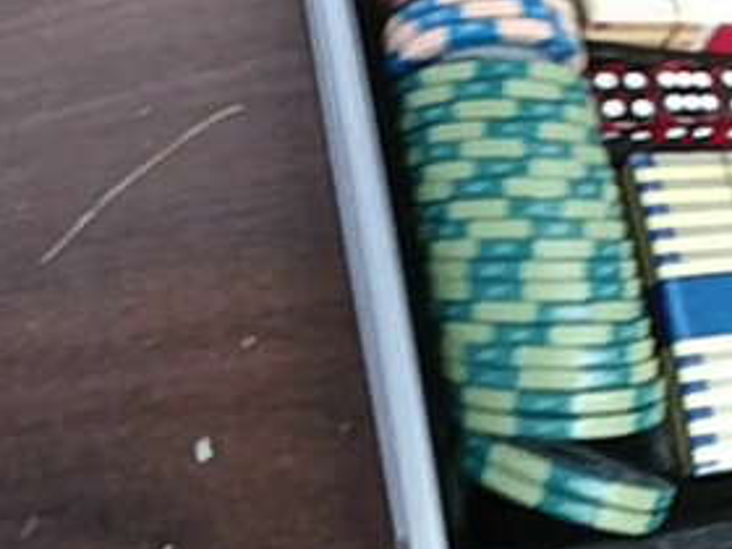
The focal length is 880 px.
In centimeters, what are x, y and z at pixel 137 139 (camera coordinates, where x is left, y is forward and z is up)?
(5.1, 19.3, 3.1)

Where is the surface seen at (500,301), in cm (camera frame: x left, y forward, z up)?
(-2.2, 14.5, -0.4)

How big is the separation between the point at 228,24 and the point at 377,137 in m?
0.06

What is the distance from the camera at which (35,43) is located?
0.20 m

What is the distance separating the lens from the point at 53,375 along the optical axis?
0.571 ft

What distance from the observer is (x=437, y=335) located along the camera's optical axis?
154mm

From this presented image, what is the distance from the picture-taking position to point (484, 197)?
0.15m

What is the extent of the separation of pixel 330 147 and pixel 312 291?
3.4cm

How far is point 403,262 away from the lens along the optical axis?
0.16 m

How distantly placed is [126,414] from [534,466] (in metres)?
0.09

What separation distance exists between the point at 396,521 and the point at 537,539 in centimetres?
3.3

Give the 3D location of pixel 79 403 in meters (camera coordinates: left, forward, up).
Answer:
(0.059, 0.173, -0.026)

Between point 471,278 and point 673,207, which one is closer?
point 471,278

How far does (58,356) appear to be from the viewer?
0.18m

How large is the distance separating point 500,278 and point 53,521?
0.10 metres

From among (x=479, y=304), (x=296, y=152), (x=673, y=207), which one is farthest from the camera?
(x=296, y=152)

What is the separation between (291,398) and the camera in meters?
0.18

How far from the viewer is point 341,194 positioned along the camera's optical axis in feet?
0.59

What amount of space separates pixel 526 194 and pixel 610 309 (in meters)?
0.02

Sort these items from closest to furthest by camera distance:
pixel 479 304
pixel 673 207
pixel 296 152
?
pixel 479 304
pixel 673 207
pixel 296 152

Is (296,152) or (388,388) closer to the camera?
(388,388)

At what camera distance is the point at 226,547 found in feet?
0.54

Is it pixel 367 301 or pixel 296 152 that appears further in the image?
pixel 296 152
